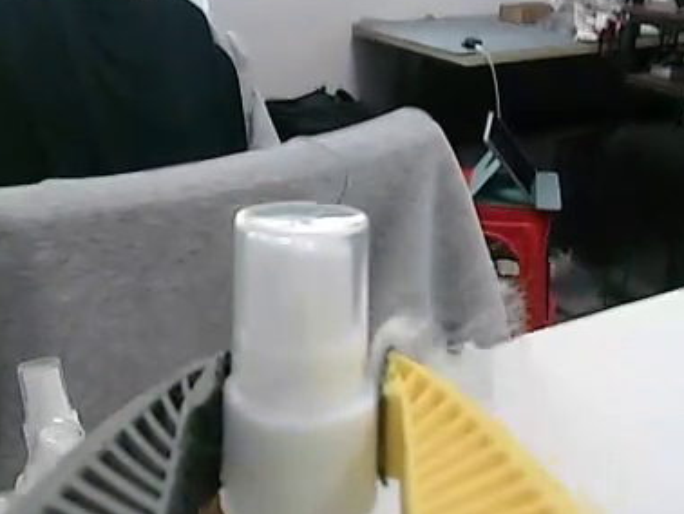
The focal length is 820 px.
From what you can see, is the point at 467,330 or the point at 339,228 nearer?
the point at 339,228

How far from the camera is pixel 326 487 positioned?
0.384 ft

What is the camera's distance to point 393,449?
0.118 meters

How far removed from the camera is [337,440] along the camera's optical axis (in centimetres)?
11.6

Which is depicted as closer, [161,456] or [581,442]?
[161,456]

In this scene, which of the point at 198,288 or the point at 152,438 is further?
the point at 198,288

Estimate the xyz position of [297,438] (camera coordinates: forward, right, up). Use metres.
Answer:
(0.115, -0.006, -0.025)

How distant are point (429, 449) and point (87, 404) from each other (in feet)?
1.496

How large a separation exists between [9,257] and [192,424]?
1.328 ft

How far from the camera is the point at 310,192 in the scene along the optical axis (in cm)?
54.6

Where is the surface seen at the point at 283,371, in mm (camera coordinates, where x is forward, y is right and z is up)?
(114, -8, -16)

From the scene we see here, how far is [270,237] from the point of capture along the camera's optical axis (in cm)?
11.3

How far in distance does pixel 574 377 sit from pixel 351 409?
55.7 centimetres

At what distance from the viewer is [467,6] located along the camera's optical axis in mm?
2821

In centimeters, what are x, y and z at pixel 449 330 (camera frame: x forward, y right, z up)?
(67.7, 8.8, -6.0)

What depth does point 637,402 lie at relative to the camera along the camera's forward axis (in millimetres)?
606

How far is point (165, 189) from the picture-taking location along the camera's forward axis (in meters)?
0.509

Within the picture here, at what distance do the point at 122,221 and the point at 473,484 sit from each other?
0.429 metres

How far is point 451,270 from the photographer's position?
65.0 cm

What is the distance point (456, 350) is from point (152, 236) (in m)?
0.287

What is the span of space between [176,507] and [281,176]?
0.446 m
